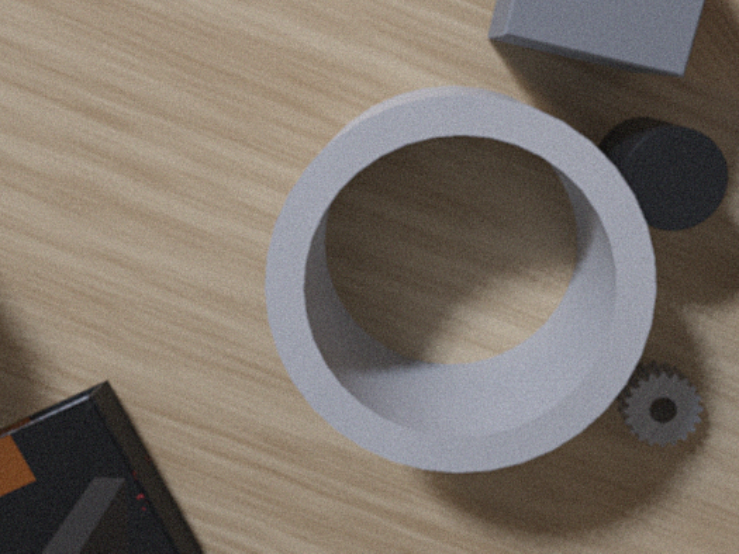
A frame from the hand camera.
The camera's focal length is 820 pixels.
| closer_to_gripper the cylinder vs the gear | the cylinder |
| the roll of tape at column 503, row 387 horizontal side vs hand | right |
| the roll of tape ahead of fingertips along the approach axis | 10.4 centimeters |
